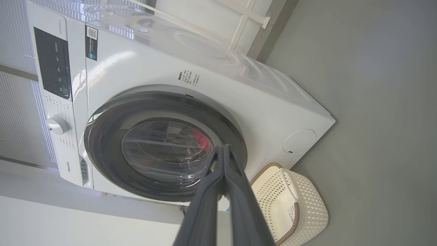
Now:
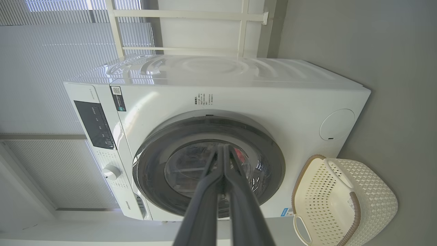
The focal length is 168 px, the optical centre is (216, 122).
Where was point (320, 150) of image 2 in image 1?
[279, 159]
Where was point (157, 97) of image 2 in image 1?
[138, 57]
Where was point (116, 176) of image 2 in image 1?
[63, 131]
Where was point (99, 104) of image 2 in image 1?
[66, 41]
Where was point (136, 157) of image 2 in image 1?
[93, 116]
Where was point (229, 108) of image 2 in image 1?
[211, 94]
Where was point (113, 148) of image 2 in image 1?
[68, 98]
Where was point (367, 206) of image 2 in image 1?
[305, 217]
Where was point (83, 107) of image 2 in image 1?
[44, 39]
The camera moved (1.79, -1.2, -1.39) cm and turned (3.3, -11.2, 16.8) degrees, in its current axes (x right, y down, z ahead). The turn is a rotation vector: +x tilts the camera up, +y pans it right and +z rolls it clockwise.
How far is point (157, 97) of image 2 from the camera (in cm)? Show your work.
Match in image 1: (138, 57)
Lens distortion: small
Corrected for the turn = (138, 57) rotated by (-3.3, 11.2, -16.8) degrees = (163, 90)
Shift in y = 90 - 97 = -7 px, too small to triangulate
Depth ≈ 38.7 cm
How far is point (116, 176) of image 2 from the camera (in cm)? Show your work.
Match in image 1: (63, 131)
Lens distortion: too large to triangulate
Depth ≈ 51.6 cm
